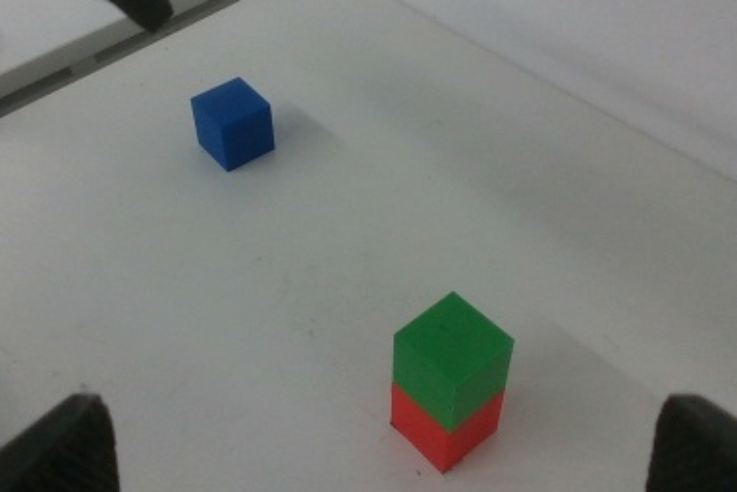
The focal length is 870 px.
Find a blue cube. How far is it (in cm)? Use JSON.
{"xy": [230, 107], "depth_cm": 72.0}
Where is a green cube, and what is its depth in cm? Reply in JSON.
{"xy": [454, 348], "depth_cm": 49.4}
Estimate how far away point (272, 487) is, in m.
0.554
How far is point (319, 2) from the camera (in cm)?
90.4
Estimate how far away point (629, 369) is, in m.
0.606
